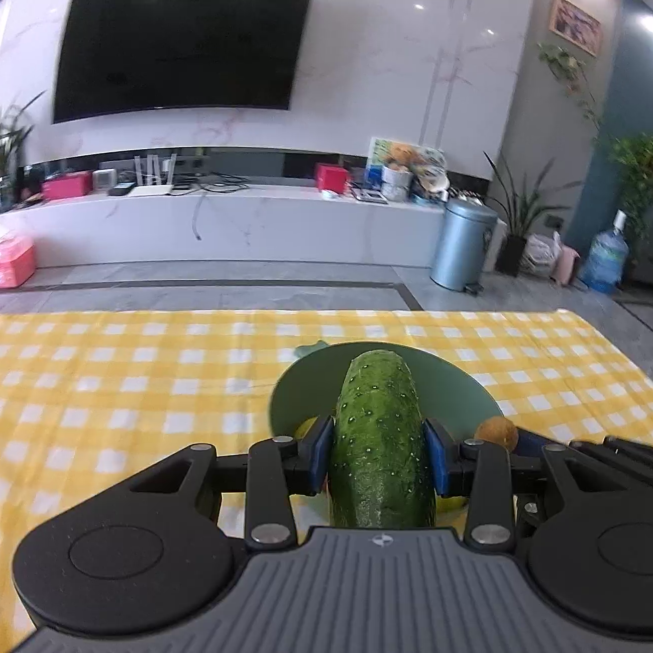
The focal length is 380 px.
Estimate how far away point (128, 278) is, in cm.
130.9
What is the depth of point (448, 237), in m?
1.662
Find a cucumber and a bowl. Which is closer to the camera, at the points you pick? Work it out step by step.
Cucumber: pixel (378, 442), depth ≈ 11.8 cm
Bowl: pixel (446, 382), depth ≈ 36.0 cm
Depths: 11.8 < 36.0
Closer: cucumber
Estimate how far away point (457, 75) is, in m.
1.588
